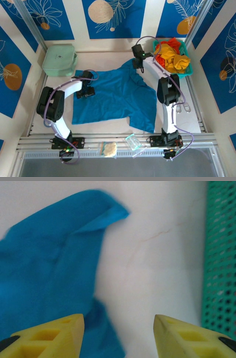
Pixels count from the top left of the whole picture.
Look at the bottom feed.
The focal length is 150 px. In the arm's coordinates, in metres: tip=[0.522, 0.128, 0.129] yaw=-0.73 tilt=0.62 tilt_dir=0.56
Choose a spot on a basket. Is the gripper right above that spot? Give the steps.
Basket: pixel (221, 273)
Spot straight below the gripper: (102, 303)
Error right in the picture ≈ 0.147 m
Error up in the picture ≈ 0.040 m
Picture right, in the arm's axes = (cos(yaw), sin(yaw)) = (cos(-0.73), sin(-0.73)) = (0.745, -0.667)
Picture up, in the arm's axes = (-sin(yaw), cos(yaw)) = (0.667, 0.745)
Move = error right * picture right + error up * picture up = 0.147 * (0.745, -0.667) + 0.040 * (0.667, 0.745) = (0.136, -0.068) m
Goal = tip + move = (0.522, 0.128) + (0.136, -0.068) = (0.658, 0.060) m
Length of the move = sqrt(0.136^2 + (-0.068)^2) = 0.152 m
Lined up (within 0.02 m)? 0.152 >= 0.02, so no
